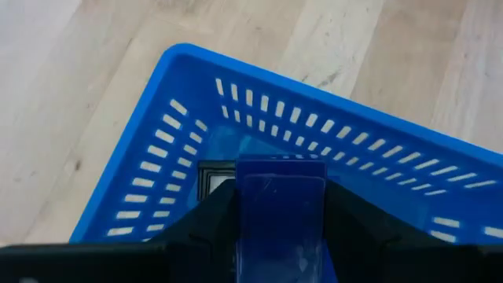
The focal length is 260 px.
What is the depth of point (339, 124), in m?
0.104
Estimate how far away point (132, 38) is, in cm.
17.1
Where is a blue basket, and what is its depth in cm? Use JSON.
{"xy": [221, 109], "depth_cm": 13.7}
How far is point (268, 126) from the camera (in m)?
0.131
